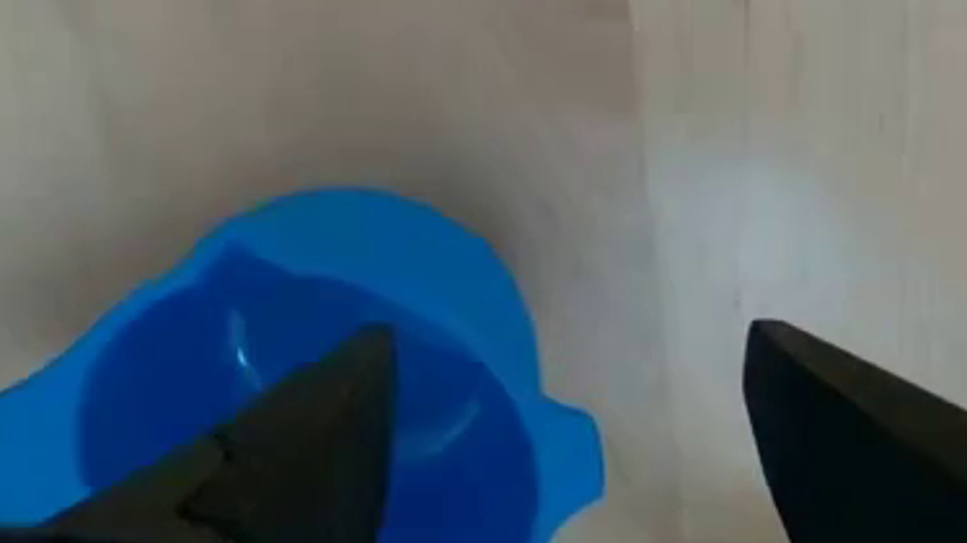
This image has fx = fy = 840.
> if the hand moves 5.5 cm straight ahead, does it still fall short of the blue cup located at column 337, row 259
Nope
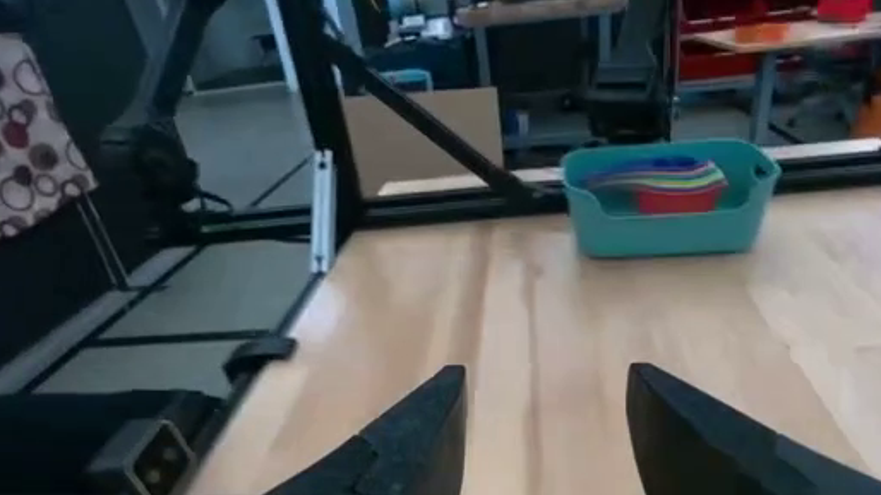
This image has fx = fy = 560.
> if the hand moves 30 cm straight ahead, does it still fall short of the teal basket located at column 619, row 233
Yep
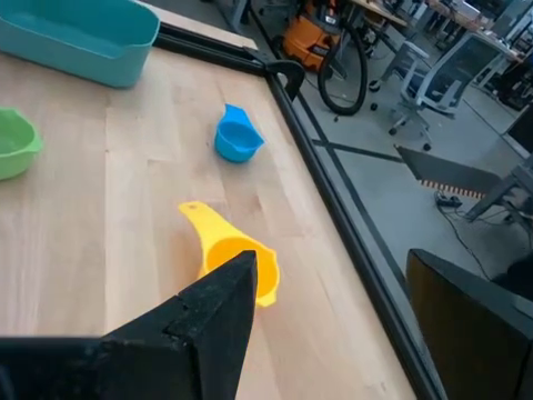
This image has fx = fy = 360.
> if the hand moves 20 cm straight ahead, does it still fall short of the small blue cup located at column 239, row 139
Yep
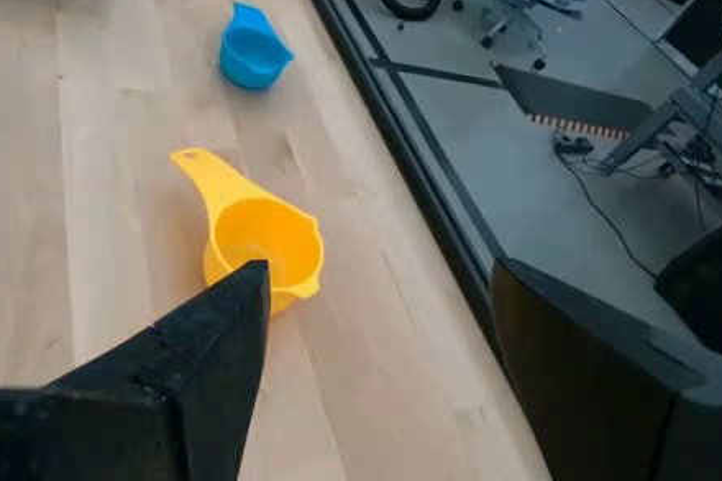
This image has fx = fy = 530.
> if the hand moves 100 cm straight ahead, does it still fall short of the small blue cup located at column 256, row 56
Nope
